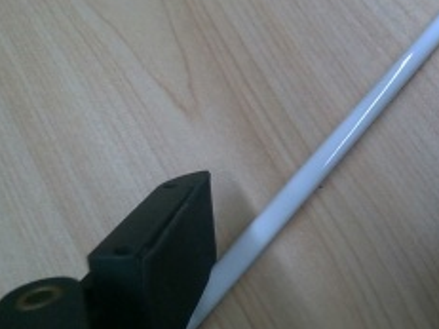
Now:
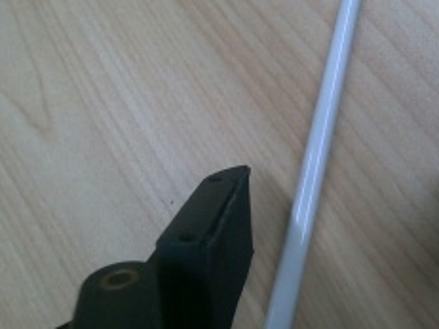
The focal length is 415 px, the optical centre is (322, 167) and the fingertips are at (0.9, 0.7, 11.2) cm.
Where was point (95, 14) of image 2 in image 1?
[241, 3]
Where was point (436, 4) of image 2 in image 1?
out of view
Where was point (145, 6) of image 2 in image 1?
out of view
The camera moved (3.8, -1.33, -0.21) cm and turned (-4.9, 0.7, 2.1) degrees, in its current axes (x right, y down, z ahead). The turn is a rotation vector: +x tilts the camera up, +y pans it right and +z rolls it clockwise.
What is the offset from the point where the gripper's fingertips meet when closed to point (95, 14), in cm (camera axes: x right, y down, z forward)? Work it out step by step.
Match in image 1: (241, 3)
Lens distortion: small
Without the rotation = (241, 3) rotated by (4.9, -0.7, -2.1) degrees = (226, -37)
Parallax in x = 226 − 95 = 131 px
Pixels from centre = 226 − 322 = -96 px
Depth = (focal length × move right − pixels from centre × move ahead) / parallax = (415 × 3.8 − (-96) × (-0.21)) / 131 = (1577 − 20.16) / 131 = 1556.84 / 131 = 11.9 cm
Right of the camera = (x − centre x) × depth / focal length = (95 − 322) × 11.9 / 415 = -6.5 cm
Down from the camera = (y − centre y) × depth / focal length = (14 − 167) × 11.9 / 415 = -4.4 cm
Offset = (right, down, depth) − fingertips = (-6.5, -4.4, 11.9) − (0.9, 0.7, 11.2) = (-7.4, -5.1, 0.7) cm
Is that point where the fingertips would close? no
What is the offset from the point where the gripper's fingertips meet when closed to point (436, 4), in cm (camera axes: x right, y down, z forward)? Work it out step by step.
Match in image 1: out of view, so can't triangulate
Depth ≈ 11.8 cm
Right of the camera = (x − centre x) × depth / focal length = (436 − 322) × 11.8 / 415 = 3.2 cm
Down from the camera = (y − centre y) × depth / focal length = (4 − 167) × 11.8 / 415 = -4.6 cm
Offset = (right, down, depth) − fingertips = (3.2, -4.6, 11.8) − (0.9, 0.7, 11.2) = (2.3, -5.3, 0.6) cm
Is that point where the fingertips would close? no
